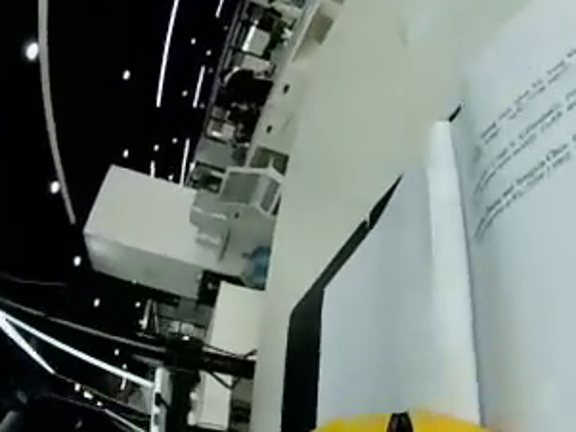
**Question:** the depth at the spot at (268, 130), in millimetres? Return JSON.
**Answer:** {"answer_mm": 2853}

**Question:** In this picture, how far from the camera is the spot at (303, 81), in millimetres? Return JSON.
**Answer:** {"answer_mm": 2452}

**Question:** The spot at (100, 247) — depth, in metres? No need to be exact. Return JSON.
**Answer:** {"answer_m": 4.38}

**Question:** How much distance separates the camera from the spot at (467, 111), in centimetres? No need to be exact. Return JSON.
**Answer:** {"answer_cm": 15}

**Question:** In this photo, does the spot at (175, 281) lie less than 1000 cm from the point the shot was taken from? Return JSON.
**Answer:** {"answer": true}

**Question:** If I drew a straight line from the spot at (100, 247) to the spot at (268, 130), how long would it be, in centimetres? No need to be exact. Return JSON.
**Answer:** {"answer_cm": 275}

